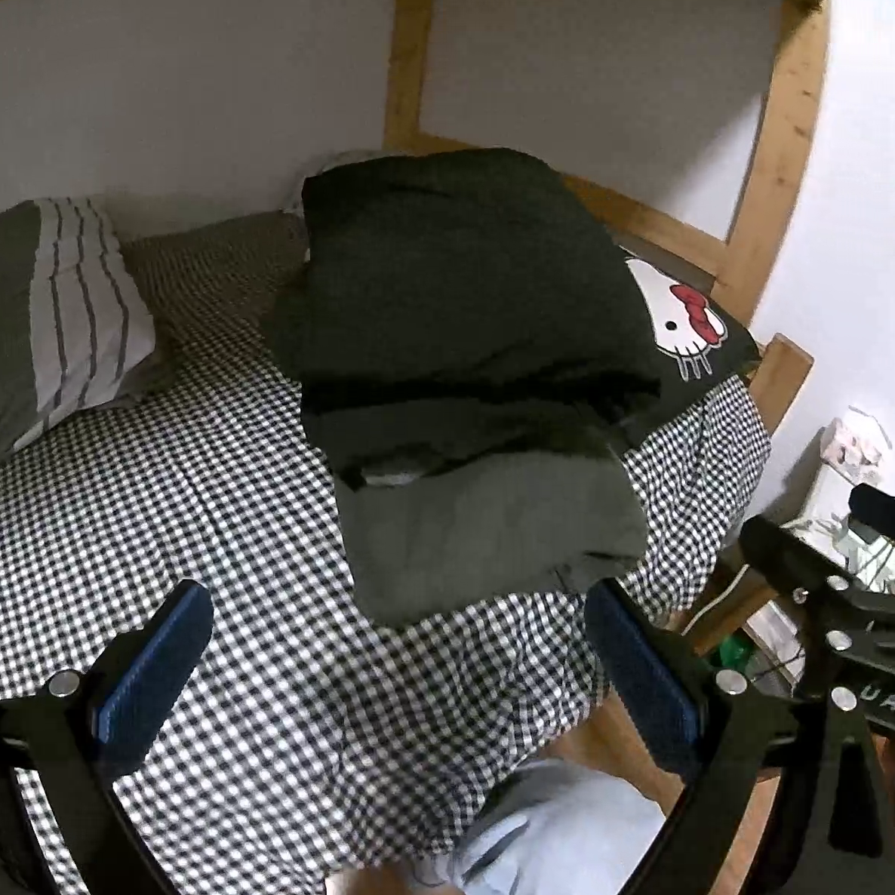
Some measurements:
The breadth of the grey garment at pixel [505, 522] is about 5 inches.
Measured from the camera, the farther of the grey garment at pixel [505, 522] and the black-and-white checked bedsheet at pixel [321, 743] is the grey garment.
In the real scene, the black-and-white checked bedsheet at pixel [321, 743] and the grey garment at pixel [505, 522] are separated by 9 inches, point to point.
